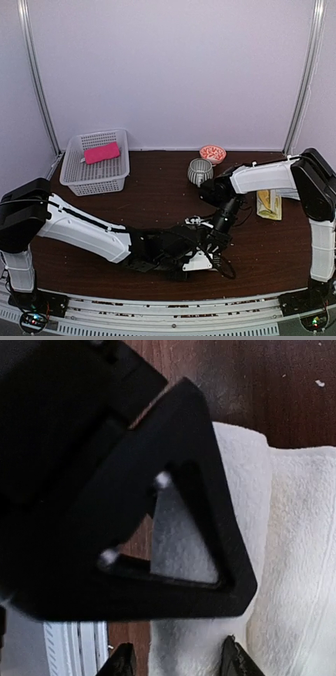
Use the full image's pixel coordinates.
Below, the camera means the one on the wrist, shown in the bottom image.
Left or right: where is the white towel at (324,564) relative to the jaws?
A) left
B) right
B) right
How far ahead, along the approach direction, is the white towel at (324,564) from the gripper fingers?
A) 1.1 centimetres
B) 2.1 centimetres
B) 2.1 centimetres
